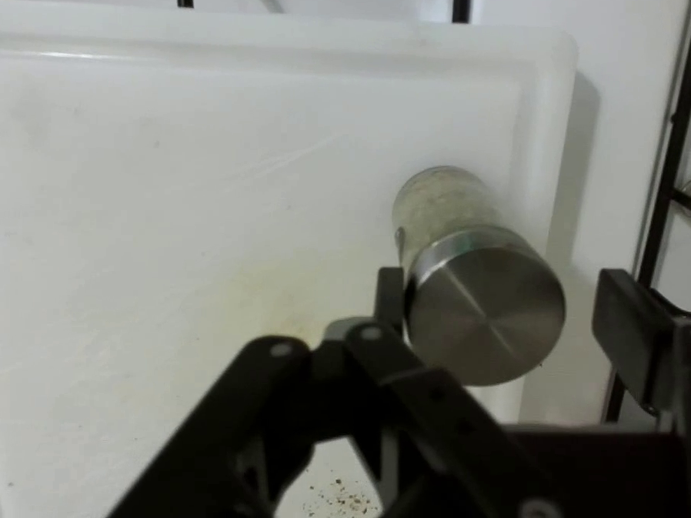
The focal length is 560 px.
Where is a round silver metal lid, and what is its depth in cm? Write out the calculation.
Pixel: (485, 303)
Edge pixels: (473, 229), (496, 383)
Span in pixels = √((496 - 473)² + (383 - 229)²) = 156 px
Actual span ≈ 4.3 cm
Depth = focal length · actual span / span in pixels = 560 · 4.3 / 156 = 15.4 cm
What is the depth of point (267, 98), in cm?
22.2
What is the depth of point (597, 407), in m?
0.33
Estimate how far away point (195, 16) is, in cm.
21.1
